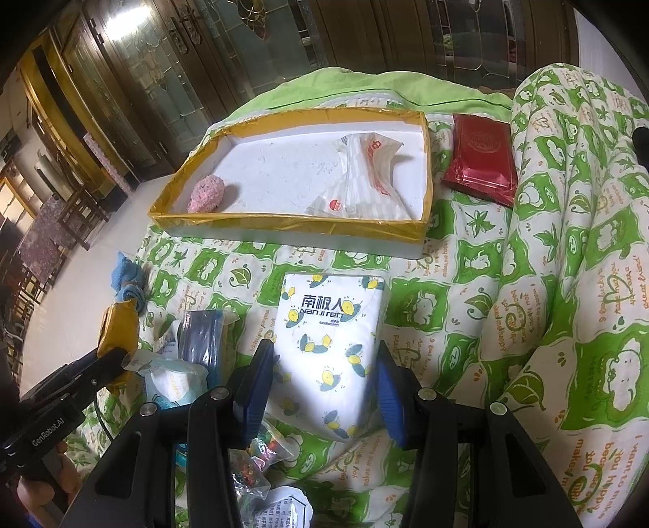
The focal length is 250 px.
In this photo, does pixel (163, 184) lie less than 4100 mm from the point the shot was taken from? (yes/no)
yes
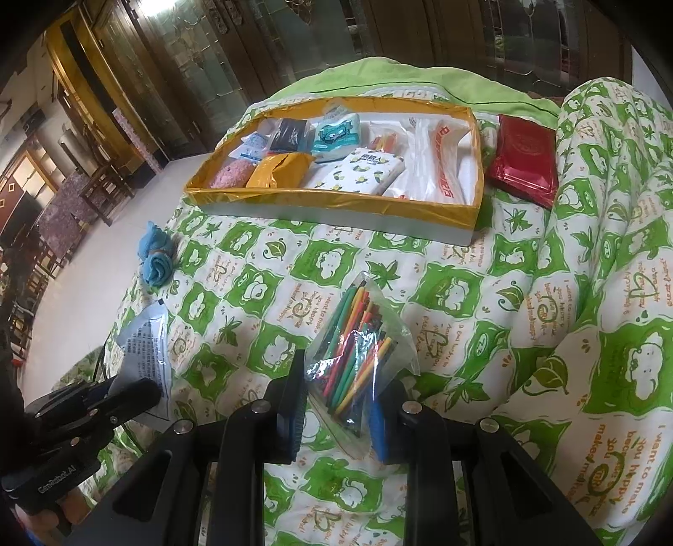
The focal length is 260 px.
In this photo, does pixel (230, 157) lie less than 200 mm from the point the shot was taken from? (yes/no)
no
